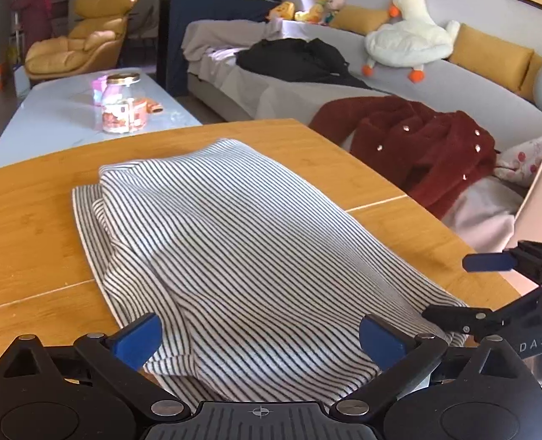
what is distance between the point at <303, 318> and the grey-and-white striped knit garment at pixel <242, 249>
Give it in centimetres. 6.7 cm.
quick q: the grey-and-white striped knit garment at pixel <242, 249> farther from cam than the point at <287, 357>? Yep.
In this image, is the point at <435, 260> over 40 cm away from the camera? Nope.
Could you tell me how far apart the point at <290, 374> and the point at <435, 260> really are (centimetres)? 22.1 cm.
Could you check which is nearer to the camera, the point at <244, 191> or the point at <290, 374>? The point at <290, 374>.
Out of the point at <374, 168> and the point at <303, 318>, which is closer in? The point at <303, 318>.
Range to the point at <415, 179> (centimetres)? 70.2 cm.
